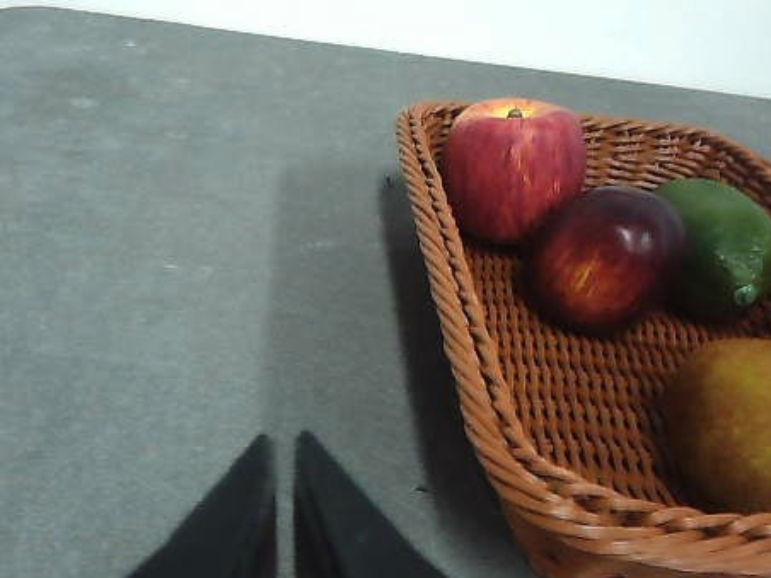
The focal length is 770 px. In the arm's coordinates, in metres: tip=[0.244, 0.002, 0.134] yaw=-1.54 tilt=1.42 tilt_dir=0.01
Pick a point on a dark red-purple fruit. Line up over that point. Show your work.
Dark red-purple fruit: at (601, 258)
Where the gripper would land: below the image
Gap right in the image ~ 0.135 m
Gap up in the image ~ 0.187 m
Image right, in the arm's axes = (cos(yaw), sin(yaw)) = (cos(-1.54), sin(-1.54)) = (0.031, -1.000)
Image up, in the arm's axes = (-sin(yaw), cos(yaw)) = (1.000, 0.031)
Move = gap right * image right + gap up * image up = 0.135 * (0.031, -1.000) + 0.187 * (1.000, 0.031) = (0.191, -0.129) m
Target = tip + move = (0.244, 0.002) + (0.191, -0.129) = (0.435, -0.127) m
Distance to move = sqrt(0.191**2 + (-0.129)**2) = 0.230 m
Lined up already (within 0.02 m)? 0.230 >= 0.02, so no
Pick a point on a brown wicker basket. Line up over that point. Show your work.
Brown wicker basket: at (473, 343)
Where the gripper would land: below the image
Gap right in the image ~ 0.064 m
Gap up in the image ~ 0.112 m
Image right, in the arm's axes = (cos(yaw), sin(yaw)) = (cos(-1.54), sin(-1.54)) = (0.031, -1.000)
Image up, in the arm's axes = (-sin(yaw), cos(yaw)) = (1.000, 0.031)
Move = gap right * image right + gap up * image up = 0.064 * (0.031, -1.000) + 0.112 * (1.000, 0.031) = (0.114, -0.061) m
Target = tip + move = (0.244, 0.002) + (0.114, -0.061) = (0.358, -0.059) m
Distance to move = sqrt(0.114**2 + (-0.061)**2) = 0.129 m
Lined up already (within 0.02 m)? 0.129 >= 0.02, so no
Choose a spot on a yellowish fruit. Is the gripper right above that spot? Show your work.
Yellowish fruit: at (746, 425)
Where the gripper would land: below the image
Gap right in the image ~ 0.148 m
Gap up in the image ~ 0.093 m
Image right, in the arm's axes = (cos(yaw), sin(yaw)) = (cos(-1.54), sin(-1.54)) = (0.031, -1.000)
Image up, in the arm's axes = (-sin(yaw), cos(yaw)) = (1.000, 0.031)
Move = gap right * image right + gap up * image up = 0.148 * (0.031, -1.000) + 0.093 * (1.000, 0.031) = (0.098, -0.145) m
Target = tip + move = (0.244, 0.002) + (0.098, -0.145) = (0.342, -0.143) m
Distance to move = sqrt(0.098**2 + (-0.145)**2) = 0.175 m
Lined up (within 0.02 m)? 0.175 >= 0.02, so no
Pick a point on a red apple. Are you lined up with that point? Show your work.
Red apple: at (512, 166)
Where the gripper would land: below the image
Gap right in the image ~ 0.110 m
Gap up in the image ~ 0.246 m
Image right, in the arm's axes = (cos(yaw), sin(yaw)) = (cos(-1.54), sin(-1.54)) = (0.031, -1.000)
Image up, in the arm's axes = (-sin(yaw), cos(yaw)) = (1.000, 0.031)
Move = gap right * image right + gap up * image up = 0.110 * (0.031, -1.000) + 0.246 * (1.000, 0.031) = (0.249, -0.102) m
Target = tip + move = (0.244, 0.002) + (0.249, -0.102) = (0.493, -0.100) m
Distance to move = sqrt(0.249**2 + (-0.102)**2) = 0.269 m
Lined up (within 0.02 m)? 0.269 >= 0.02, so no
